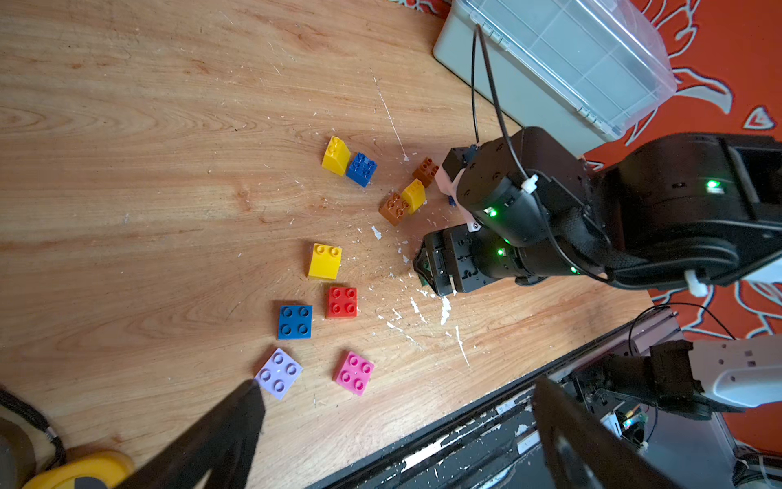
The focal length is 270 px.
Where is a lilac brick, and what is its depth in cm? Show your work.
Pixel: (279, 374)
Edges: (265, 363), (292, 384)
Size in the image = sqrt((292 - 265)**2 + (384 - 363)**2) = 34 px
Real size ~ 3.2 cm
Distance = focal length * real size / size in the image = 270 * 3.2 / 34 = 25.4 cm
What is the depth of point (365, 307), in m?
0.335
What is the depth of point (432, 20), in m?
0.611
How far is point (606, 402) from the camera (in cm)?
43.9
